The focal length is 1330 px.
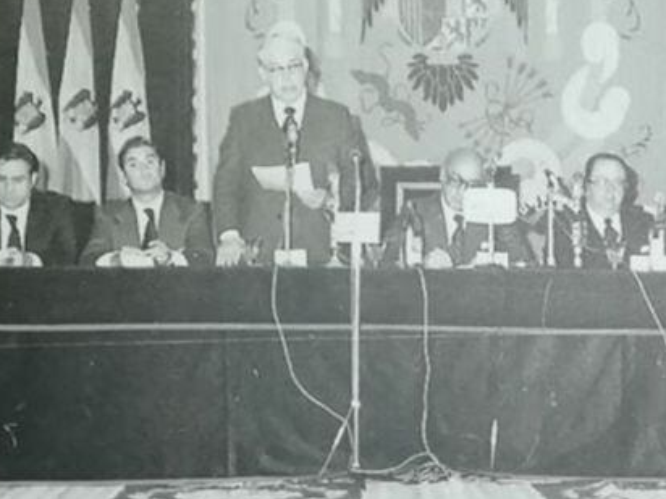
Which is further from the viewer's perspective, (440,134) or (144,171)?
(440,134)

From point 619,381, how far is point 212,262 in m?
2.02

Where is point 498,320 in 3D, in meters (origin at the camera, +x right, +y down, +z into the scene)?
(0.51, 0.22, 4.04)

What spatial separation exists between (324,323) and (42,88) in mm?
3395

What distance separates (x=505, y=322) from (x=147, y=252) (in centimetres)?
150

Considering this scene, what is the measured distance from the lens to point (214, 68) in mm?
6841

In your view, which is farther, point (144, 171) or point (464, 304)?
point (144, 171)

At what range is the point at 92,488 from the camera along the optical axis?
13.5ft

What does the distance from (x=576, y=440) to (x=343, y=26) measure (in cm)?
330

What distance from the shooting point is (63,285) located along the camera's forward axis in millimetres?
4123

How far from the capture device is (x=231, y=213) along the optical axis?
559cm

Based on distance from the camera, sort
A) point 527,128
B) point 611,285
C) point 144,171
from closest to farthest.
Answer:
point 611,285, point 144,171, point 527,128

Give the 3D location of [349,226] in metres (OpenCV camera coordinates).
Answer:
(0.05, -0.07, 4.09)

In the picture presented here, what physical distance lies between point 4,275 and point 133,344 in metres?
0.44

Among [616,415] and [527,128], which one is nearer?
[616,415]

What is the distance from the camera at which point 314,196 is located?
16.7 ft

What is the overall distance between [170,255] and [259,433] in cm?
112

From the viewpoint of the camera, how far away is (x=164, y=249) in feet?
16.3

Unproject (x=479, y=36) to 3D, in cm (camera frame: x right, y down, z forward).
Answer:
(74, -109, 669)

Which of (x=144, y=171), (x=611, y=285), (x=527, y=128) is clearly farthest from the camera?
(x=527, y=128)

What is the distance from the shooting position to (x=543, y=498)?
151 inches

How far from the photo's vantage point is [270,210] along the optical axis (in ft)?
18.5

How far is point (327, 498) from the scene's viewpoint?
383 centimetres
